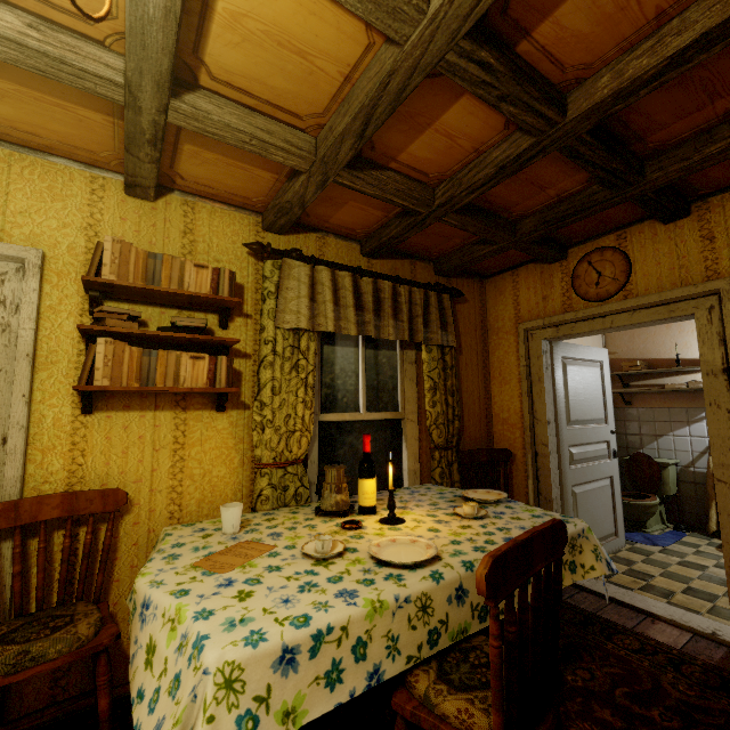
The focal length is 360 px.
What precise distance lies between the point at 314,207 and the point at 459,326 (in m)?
1.87

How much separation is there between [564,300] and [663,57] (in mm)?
2086

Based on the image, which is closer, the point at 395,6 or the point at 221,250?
the point at 395,6

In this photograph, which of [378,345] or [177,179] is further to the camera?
[378,345]

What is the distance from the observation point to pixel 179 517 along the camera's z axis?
2.18 meters

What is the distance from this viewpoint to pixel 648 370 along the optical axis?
15.2ft

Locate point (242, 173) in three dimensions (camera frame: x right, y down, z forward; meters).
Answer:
(-0.74, -1.16, 2.21)

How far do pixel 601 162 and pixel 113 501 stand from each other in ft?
10.4

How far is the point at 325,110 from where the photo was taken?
5.72 ft

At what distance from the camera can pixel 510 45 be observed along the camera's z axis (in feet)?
4.73

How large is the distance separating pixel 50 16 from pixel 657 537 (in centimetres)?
616

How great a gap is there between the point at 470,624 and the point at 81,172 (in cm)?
301

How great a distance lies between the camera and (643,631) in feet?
8.02

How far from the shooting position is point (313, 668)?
3.52ft

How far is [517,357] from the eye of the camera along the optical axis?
3629 mm

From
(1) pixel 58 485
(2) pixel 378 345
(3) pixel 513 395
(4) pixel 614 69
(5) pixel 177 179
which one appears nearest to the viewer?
(4) pixel 614 69

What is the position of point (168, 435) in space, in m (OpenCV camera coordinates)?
(-1.18, 0.42, 2.19)

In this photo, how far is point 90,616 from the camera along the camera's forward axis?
162cm

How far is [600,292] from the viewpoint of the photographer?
9.88 feet

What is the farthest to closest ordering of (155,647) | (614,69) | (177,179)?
(177,179) > (614,69) > (155,647)

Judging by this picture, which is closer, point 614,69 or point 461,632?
point 461,632

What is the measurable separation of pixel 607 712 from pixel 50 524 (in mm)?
2932

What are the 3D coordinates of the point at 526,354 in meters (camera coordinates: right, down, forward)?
(1.55, -0.10, 3.51)
